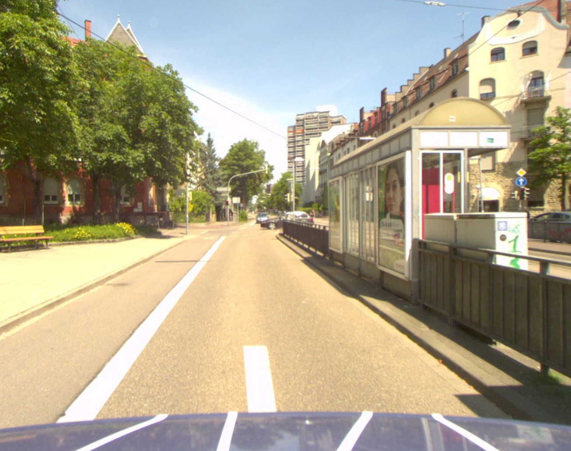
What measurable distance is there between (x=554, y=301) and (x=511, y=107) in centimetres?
4264

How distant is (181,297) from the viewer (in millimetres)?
7512

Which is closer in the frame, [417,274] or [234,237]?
[417,274]

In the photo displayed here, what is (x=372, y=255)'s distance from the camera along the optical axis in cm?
788

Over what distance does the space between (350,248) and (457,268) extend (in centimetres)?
436

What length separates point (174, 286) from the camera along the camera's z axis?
8.64 metres

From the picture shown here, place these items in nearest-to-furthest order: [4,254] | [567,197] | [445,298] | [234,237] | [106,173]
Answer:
[445,298]
[4,254]
[106,173]
[234,237]
[567,197]

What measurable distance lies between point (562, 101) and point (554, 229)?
89.8ft

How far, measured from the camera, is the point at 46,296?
23.2ft

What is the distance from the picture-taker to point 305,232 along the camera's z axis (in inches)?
615

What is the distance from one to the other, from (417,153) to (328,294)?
3.36 m

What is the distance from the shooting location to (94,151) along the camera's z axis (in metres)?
19.6

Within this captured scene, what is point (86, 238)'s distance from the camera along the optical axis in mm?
15959

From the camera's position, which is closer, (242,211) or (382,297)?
(382,297)

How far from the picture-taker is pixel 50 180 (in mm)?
32611

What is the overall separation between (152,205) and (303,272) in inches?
1322

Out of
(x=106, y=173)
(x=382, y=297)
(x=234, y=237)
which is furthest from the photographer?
(x=234, y=237)

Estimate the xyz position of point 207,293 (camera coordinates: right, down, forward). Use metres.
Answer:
(-1.63, 1.38, 7.99)

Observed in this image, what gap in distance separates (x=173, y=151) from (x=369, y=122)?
59.5 meters

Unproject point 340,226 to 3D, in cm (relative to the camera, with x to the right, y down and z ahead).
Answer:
(124, 2, 978)

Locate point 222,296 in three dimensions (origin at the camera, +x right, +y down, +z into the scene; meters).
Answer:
(-1.26, 1.37, 7.65)

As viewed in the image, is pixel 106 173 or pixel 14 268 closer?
pixel 14 268

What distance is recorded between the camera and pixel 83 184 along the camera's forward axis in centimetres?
3448
